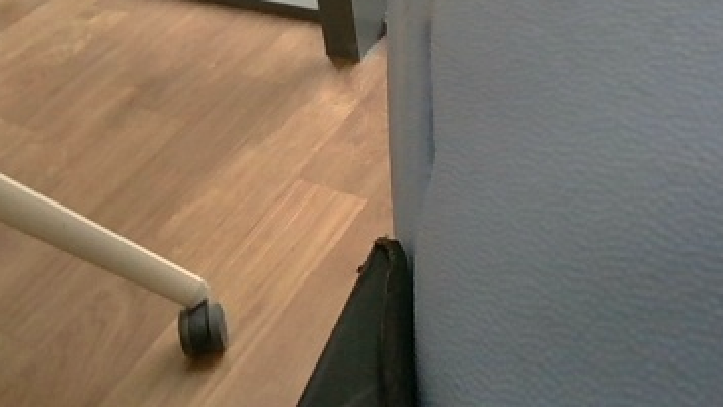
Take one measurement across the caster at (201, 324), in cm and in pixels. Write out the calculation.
Real size: about 5.2 cm
Opposite edges: (198, 303), (207, 355)
Apparent size = sqrt((207 - 198)^2 + (355 - 303)^2) = 53 px
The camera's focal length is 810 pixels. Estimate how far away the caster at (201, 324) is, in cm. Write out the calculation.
Distance from the camera = focal length * real size / apparent size = 810 * 5.2 / 53 = 79.5 cm
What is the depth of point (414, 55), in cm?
8.6
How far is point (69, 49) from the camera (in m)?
1.331
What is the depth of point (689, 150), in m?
0.064
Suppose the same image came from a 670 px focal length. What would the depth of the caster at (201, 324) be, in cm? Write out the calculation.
Distance from the camera = focal length * real size / apparent size = 670 * 5.2 / 53 = 65.7 cm
